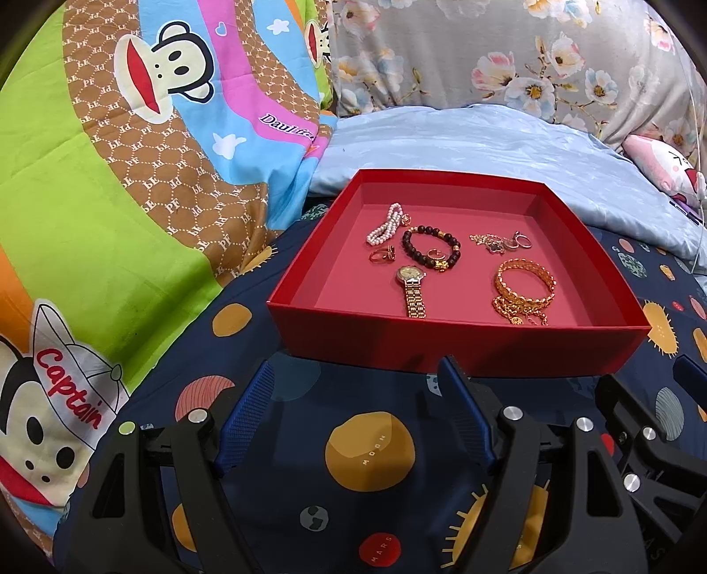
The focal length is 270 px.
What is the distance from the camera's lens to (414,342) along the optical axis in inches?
5.31

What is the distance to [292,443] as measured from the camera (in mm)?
127

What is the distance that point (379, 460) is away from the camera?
116mm

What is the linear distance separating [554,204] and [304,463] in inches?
13.06

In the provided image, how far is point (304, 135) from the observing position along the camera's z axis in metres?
0.417

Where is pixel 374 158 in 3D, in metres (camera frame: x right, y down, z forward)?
(0.033, -0.198, 0.387)

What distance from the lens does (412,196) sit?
0.315 m

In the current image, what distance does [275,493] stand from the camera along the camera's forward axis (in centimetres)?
10.4

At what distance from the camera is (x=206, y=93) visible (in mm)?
300

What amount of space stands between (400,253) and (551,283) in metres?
0.144

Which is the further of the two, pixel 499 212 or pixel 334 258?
pixel 499 212

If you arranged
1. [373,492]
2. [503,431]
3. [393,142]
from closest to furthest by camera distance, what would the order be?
[503,431] < [373,492] < [393,142]

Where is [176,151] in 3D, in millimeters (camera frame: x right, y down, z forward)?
(-214, -165, 248)

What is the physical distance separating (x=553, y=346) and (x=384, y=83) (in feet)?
3.650

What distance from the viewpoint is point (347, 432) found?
131mm

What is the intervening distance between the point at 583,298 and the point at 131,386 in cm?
38.8

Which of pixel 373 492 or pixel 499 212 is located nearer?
pixel 373 492

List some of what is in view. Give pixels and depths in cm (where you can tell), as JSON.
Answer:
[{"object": "gold chain", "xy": [522, 311]}, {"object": "pale blue quilt", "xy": [486, 146], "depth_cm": 45.8}, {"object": "gold bangle", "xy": [526, 283]}, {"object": "pearl strand", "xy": [387, 225]}, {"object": "cartoon monkey blanket", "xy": [133, 155]}, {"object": "dark bead bracelet", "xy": [429, 247]}]
